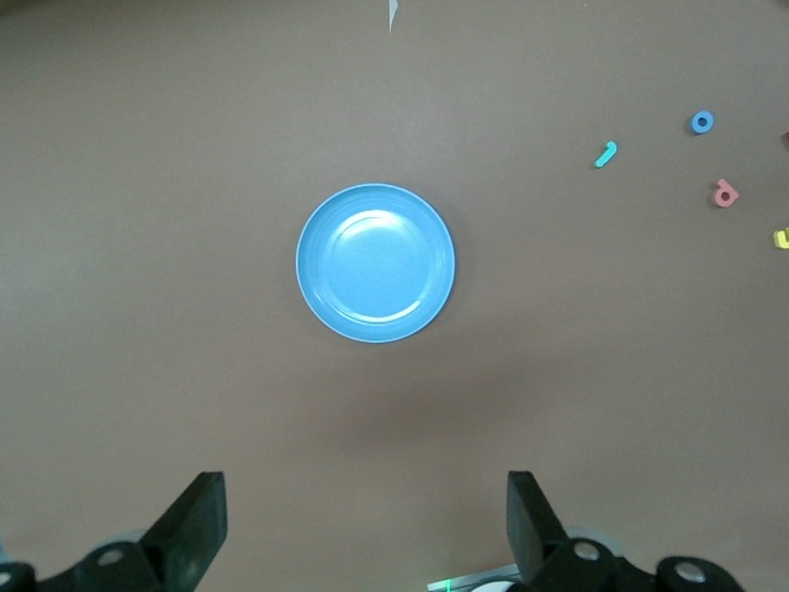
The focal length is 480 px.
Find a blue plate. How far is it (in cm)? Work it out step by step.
Position in the image: (375, 263)
Edge pixels: (296, 263), (455, 263)
Span in the image = 455 − 296 = 159 px
Physical span ≈ 19.8 cm
Distance = focal length × physical span ÷ span in the image = 480 × 19.8 ÷ 159 = 59.8 cm
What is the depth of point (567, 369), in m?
0.631
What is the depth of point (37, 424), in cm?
66.6
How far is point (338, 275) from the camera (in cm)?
61.3
